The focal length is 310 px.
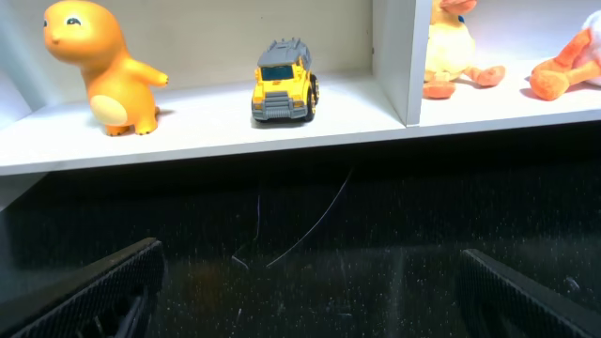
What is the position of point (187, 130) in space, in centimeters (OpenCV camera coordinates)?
(-11.8, -4.4, 33.7)

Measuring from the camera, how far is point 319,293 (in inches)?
9.96

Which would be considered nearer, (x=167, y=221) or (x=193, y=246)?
(x=193, y=246)

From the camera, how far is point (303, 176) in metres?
0.397

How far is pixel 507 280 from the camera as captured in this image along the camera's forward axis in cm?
7.4

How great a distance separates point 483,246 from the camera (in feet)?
0.887

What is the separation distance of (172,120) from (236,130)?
9.8cm

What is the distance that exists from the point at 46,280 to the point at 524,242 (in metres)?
0.458

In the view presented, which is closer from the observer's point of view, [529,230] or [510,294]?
[510,294]

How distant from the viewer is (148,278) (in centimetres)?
9.1

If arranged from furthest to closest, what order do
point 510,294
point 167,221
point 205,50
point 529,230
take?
point 205,50 > point 167,221 > point 529,230 > point 510,294

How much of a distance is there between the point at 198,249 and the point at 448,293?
23.3 cm

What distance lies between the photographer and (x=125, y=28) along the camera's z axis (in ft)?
1.383

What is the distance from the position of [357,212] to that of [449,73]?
17.8 centimetres

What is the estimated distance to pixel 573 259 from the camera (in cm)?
24.8

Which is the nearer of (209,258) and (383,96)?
(209,258)

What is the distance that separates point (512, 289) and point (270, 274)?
226 millimetres

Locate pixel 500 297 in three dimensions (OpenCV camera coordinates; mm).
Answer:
(51, 32, 75)

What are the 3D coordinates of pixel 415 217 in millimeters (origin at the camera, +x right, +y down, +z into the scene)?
(125, 49, 311)

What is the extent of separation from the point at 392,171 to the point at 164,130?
27.7 centimetres

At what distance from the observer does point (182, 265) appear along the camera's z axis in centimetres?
29.8

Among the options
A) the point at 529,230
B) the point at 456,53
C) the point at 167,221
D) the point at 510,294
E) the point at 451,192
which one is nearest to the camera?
the point at 510,294

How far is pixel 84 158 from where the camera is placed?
1.020 feet
